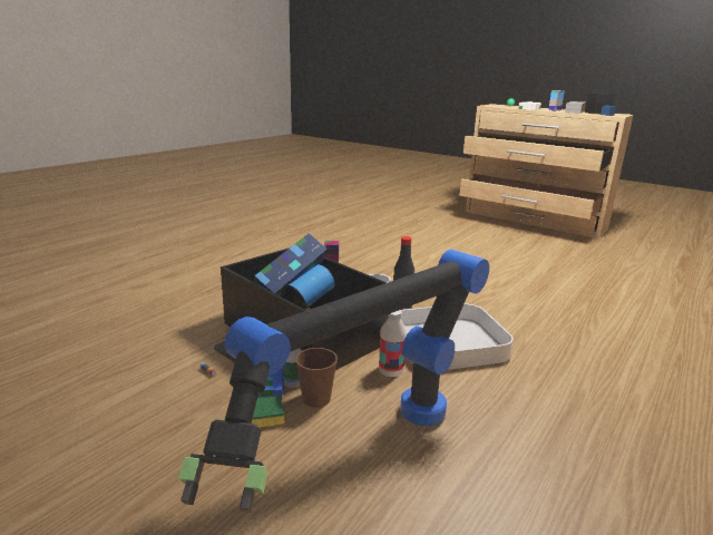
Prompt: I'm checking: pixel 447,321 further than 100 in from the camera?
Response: no

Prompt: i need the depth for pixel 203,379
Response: about 46.7 in

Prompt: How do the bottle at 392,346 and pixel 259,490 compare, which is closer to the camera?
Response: pixel 259,490

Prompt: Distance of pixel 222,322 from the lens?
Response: about 56.7 in

